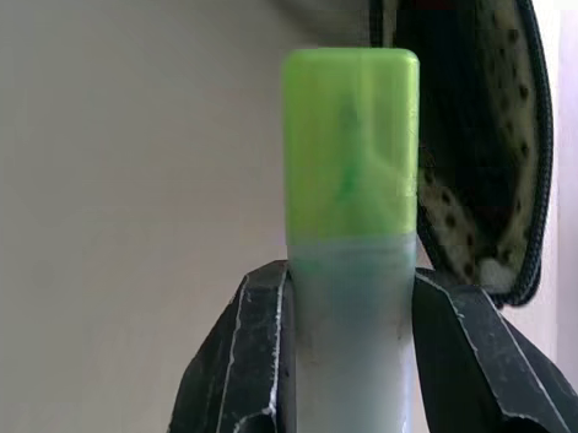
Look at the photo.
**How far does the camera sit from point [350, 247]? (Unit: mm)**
88 millimetres

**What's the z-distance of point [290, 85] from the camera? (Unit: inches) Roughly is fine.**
3 inches

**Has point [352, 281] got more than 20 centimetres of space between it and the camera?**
No

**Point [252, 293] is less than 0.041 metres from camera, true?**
No

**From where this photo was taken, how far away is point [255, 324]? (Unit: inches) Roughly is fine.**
3 inches

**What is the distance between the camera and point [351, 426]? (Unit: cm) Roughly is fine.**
9 centimetres

